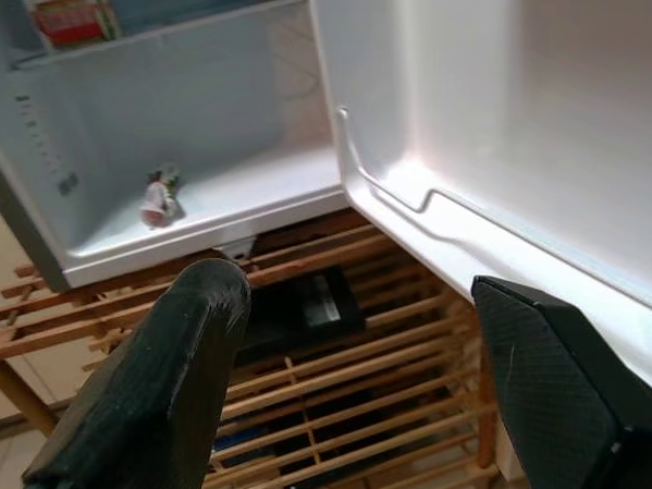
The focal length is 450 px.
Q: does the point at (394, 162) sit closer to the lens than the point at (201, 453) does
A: no
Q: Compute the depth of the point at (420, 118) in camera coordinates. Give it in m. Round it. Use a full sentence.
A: The distance from the camera to the point at (420, 118) is 0.36 m.
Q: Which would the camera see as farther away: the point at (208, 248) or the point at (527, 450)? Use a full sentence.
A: Between the point at (208, 248) and the point at (527, 450), the one lying at greater depth is the point at (208, 248).
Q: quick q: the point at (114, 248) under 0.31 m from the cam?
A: no
